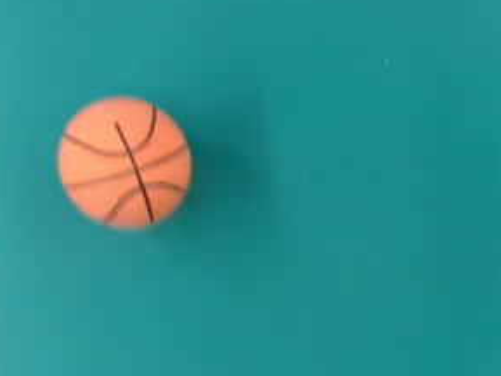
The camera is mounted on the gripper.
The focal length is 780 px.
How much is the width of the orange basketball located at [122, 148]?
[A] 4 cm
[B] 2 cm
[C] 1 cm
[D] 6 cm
[D] 6 cm
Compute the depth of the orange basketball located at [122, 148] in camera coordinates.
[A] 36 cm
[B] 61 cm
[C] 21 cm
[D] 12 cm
[A] 36 cm
